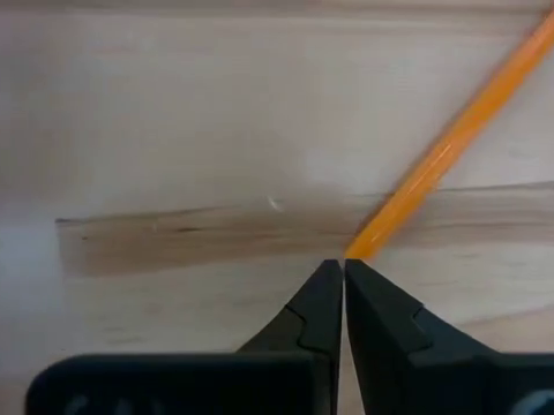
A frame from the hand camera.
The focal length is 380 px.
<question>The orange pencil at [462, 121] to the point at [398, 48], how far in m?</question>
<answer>approximately 0.030 m</answer>
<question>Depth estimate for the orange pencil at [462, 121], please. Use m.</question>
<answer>approximately 0.114 m</answer>
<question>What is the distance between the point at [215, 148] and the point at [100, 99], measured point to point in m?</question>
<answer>approximately 0.035 m</answer>
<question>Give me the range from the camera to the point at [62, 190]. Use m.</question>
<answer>approximately 0.118 m</answer>
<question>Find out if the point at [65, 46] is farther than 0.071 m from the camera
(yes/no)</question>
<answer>yes</answer>
